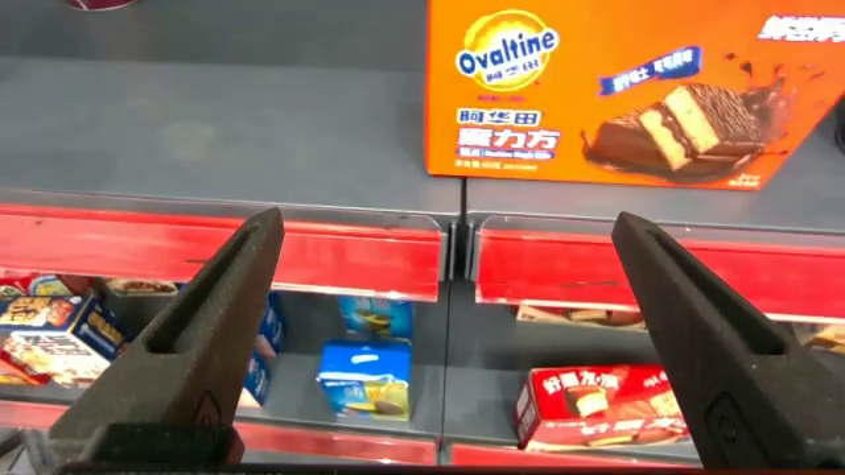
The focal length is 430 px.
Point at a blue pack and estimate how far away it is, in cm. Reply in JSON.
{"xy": [365, 367], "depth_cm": 47.3}
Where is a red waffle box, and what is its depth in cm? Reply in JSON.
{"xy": [588, 407], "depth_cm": 45.9}
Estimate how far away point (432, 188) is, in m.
0.23
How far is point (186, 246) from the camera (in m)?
0.23
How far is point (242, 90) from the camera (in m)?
0.29
